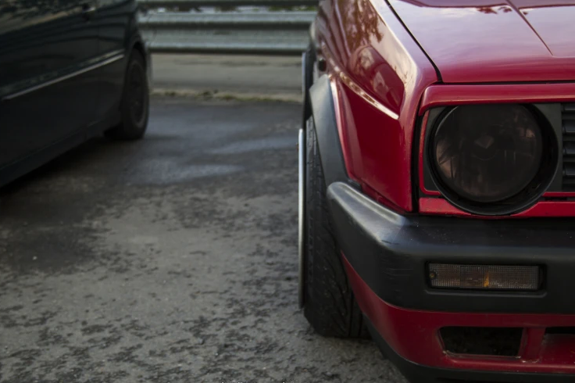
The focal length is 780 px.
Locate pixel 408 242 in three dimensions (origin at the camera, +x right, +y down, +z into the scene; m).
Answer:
(0.27, 0.11, 1.72)

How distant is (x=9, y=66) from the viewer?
3.74m

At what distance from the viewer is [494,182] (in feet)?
5.76

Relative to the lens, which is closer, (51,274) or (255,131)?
(51,274)

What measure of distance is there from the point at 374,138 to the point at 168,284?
4.63ft

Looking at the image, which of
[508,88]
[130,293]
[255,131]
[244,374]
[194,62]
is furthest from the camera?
[194,62]

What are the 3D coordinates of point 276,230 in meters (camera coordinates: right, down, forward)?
(-0.05, 0.18, 3.63)

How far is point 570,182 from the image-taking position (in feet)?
5.71

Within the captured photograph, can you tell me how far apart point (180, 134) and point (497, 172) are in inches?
170

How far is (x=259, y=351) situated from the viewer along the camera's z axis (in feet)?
8.13

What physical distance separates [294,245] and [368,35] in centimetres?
146

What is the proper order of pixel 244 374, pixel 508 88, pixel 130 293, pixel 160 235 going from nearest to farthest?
pixel 508 88 → pixel 244 374 → pixel 130 293 → pixel 160 235

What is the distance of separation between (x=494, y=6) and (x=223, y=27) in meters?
5.95

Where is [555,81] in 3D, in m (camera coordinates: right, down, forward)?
(0.58, -0.24, 1.71)

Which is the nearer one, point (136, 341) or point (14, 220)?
point (136, 341)

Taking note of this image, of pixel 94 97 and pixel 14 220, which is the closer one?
pixel 14 220

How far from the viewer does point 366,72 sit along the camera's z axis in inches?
80.3

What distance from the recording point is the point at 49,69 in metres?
4.11

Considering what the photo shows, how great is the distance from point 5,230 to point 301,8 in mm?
4724

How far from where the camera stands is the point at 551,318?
1.71 metres

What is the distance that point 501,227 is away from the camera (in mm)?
1743

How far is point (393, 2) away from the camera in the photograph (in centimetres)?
225

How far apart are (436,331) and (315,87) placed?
40.0 inches
